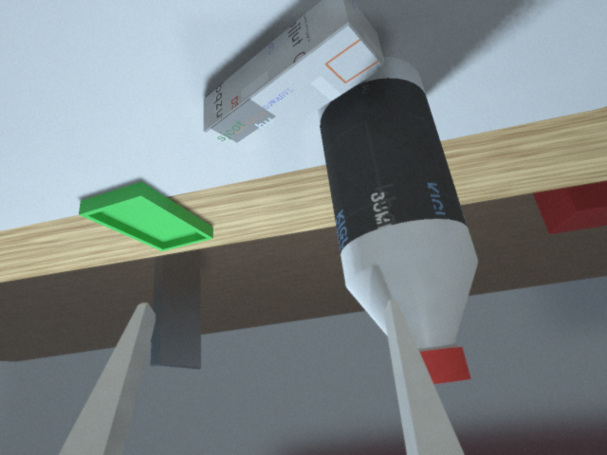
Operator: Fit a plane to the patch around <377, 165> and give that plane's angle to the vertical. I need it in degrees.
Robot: About 0 deg.
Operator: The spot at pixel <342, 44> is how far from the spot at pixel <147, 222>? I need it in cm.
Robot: About 24.4 centimeters.
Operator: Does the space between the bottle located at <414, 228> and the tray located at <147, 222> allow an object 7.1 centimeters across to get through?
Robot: Yes.
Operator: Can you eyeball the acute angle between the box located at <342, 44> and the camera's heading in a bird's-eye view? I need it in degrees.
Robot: About 54 deg.
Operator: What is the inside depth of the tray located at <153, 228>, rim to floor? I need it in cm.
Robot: About 0.8 centimeters.
